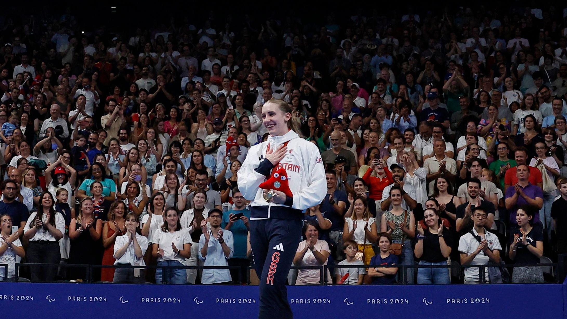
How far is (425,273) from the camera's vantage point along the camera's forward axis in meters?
9.91

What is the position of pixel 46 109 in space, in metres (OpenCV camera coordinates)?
(-4.13, -0.87, 15.25)

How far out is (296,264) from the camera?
1012 cm

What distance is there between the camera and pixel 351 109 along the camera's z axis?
14575 mm

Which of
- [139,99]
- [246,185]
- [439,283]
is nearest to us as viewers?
[246,185]

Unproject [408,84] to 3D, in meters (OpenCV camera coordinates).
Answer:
(2.19, -1.33, 15.48)

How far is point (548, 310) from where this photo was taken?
942 cm

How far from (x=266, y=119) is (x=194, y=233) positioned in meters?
5.65

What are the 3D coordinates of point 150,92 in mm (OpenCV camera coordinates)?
(-2502, -1268, 16497)

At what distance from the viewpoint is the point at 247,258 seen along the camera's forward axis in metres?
10.5

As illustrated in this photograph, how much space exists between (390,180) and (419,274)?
1912 mm

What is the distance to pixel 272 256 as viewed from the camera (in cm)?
545

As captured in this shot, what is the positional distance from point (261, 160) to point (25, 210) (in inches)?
265

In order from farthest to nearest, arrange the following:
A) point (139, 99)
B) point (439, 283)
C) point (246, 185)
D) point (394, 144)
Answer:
point (139, 99) > point (394, 144) > point (439, 283) > point (246, 185)

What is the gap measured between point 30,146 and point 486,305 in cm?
801

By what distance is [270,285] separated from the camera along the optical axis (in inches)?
213

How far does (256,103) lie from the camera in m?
14.4

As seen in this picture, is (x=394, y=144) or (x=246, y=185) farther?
(x=394, y=144)

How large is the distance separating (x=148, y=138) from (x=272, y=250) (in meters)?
8.05

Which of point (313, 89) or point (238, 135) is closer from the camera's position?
point (238, 135)

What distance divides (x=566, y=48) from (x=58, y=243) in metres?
9.72

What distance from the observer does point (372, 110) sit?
14247mm
